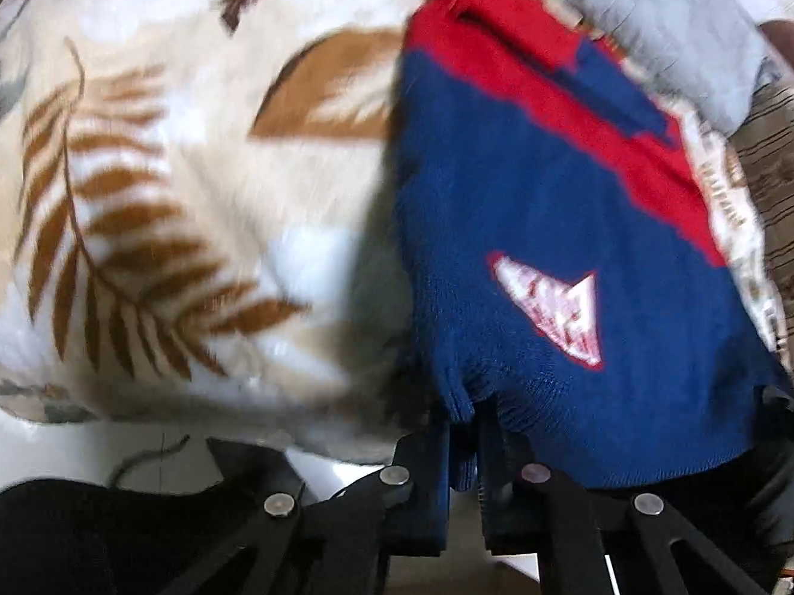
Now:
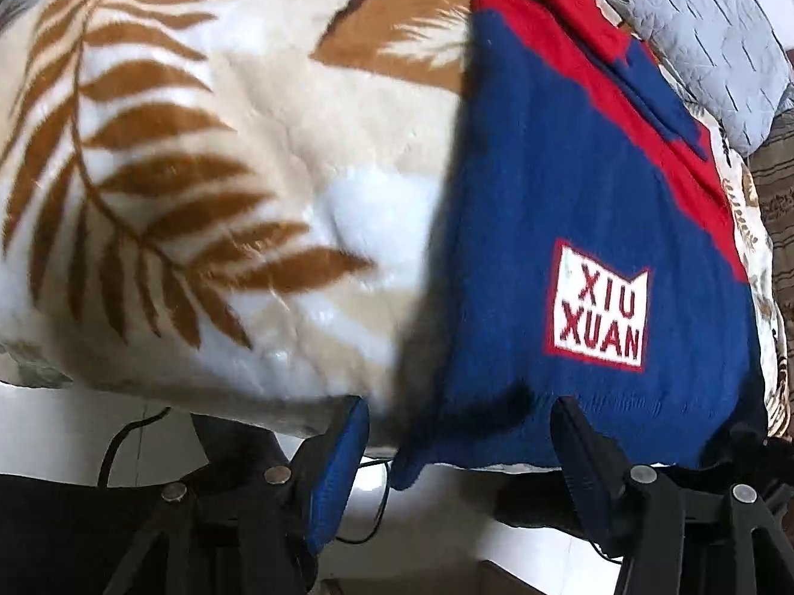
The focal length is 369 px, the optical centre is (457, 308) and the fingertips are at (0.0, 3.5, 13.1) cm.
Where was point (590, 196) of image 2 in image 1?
[527, 210]
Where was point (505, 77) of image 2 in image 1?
[427, 114]
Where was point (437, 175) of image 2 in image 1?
[362, 221]
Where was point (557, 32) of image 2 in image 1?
[493, 53]
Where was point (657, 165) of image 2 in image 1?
[609, 165]
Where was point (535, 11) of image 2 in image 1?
[469, 36]
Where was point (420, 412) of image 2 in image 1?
[369, 420]
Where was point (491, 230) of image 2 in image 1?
[425, 258]
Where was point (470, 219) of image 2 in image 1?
[402, 251]
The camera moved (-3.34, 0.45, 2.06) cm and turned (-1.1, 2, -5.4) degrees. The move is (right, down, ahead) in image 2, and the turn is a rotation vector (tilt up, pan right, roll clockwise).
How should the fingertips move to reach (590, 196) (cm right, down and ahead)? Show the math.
Same point in image 1: (527, 210)
Lens distortion: too large to triangulate
Depth by eye: about 16.2 cm
Right of the camera: about 6.4 cm
Down from the camera: about -5.3 cm
Offset = (right, down, depth) - fingertips = (6.4, -5.3, 16.2) - (0.0, 3.5, 13.1) = (6.4, -8.8, 3.1) cm
Between the fingers? no
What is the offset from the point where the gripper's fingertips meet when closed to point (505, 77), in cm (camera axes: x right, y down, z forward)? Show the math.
Same point in image 1: (427, 114)
Lens distortion: too large to triangulate
Depth by eye: about 14.5 cm
Right of the camera: about 2.2 cm
Down from the camera: about -10.6 cm
Offset = (right, down, depth) - fingertips = (2.2, -10.6, 14.5) - (0.0, 3.5, 13.1) = (2.2, -14.1, 1.4) cm
Between the fingers? no
